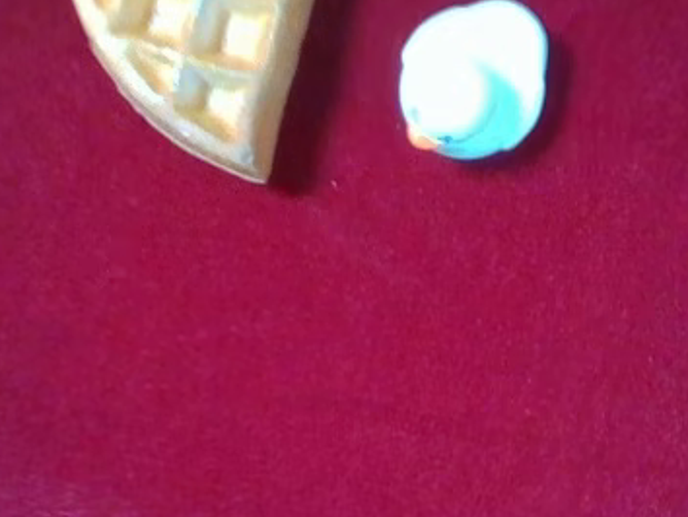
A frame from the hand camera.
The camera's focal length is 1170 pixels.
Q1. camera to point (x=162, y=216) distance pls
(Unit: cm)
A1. 39.1 centimeters

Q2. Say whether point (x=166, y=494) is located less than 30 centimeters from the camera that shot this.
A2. no

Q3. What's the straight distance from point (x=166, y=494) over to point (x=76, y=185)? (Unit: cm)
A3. 10.7 centimeters

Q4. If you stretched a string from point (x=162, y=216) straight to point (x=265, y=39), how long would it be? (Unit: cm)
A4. 7.4 centimeters

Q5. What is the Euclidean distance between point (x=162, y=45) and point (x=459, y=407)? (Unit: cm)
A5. 14.9 centimeters

